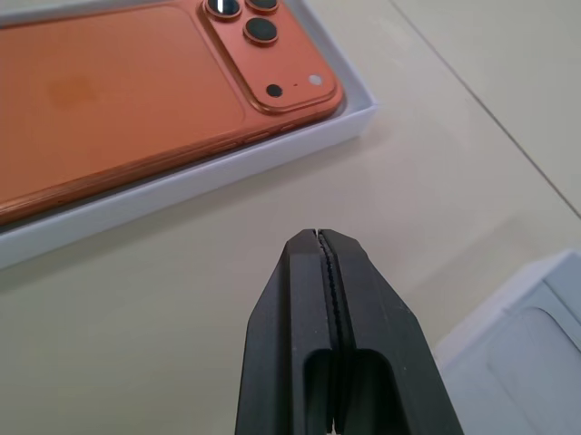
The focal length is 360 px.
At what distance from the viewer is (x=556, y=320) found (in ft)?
0.520

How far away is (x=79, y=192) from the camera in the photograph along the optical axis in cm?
12.8

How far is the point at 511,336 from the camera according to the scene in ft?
0.500

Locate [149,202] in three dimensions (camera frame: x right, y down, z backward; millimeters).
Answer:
(-53, -6, -139)

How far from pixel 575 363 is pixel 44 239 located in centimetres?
21.9

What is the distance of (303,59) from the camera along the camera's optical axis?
171mm

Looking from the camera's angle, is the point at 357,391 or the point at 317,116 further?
the point at 317,116

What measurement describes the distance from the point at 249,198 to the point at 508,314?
124 millimetres

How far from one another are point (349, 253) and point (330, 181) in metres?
0.096

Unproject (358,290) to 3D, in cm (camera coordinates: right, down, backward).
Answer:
(1.4, 1.4, -6.9)

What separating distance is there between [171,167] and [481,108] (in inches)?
7.42

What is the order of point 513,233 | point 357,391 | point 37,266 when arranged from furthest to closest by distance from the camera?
point 513,233
point 37,266
point 357,391

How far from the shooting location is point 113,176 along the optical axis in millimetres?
131

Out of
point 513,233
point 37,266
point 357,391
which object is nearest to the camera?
point 357,391

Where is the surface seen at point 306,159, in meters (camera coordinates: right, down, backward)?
(0.010, -0.028, -0.173)

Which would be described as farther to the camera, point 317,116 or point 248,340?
point 317,116

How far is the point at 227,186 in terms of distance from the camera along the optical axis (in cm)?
15.7

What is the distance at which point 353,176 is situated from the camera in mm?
175

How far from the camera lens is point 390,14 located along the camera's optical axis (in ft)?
0.786

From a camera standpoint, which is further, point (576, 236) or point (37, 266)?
point (576, 236)

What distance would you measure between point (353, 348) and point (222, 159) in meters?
0.102

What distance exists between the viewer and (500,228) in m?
0.179

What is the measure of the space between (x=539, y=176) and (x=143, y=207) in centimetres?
21.2
